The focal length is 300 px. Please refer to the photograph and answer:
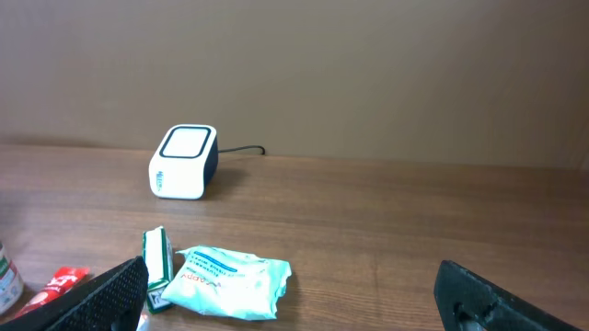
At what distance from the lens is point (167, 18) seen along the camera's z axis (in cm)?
54.2

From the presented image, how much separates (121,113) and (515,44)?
76.7 cm

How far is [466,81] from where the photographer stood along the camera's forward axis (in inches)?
21.16

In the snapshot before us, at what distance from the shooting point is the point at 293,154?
0.640 m

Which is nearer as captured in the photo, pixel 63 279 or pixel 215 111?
pixel 63 279

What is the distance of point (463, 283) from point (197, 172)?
0.429m

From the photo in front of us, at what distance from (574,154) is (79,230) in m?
0.867

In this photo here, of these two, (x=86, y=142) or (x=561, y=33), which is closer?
(x=561, y=33)

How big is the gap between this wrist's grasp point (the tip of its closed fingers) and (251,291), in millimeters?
207

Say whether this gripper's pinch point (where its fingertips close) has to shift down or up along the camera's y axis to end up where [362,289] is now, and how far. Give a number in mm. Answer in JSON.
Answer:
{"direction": "down", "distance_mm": 99}

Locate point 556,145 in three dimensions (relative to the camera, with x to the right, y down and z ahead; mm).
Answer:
(512, -36, 572)

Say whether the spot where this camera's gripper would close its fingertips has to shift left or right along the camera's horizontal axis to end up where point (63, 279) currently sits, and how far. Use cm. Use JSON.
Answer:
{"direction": "left", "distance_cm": 24.2}

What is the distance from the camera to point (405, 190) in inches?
20.12

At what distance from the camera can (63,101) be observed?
63.9 centimetres

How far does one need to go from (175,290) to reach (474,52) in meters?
0.580

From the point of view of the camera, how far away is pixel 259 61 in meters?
0.560

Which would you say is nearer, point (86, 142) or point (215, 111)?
point (215, 111)

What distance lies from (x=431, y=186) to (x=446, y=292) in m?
0.480

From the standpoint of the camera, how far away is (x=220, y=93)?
0.596 metres

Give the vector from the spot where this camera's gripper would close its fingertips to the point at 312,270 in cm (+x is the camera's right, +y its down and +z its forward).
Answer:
(2.4, 8.8, 24.9)

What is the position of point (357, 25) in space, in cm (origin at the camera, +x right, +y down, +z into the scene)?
(11.4, -24.2, 51.6)

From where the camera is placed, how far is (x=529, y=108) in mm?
546

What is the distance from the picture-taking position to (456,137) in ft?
1.922

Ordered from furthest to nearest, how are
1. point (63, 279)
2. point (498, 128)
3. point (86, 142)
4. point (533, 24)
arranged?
point (86, 142)
point (498, 128)
point (533, 24)
point (63, 279)

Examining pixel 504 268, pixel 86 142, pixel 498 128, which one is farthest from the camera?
pixel 86 142

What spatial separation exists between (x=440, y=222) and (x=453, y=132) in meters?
0.238

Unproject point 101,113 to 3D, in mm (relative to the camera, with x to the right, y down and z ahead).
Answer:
(-412, -110, 642)
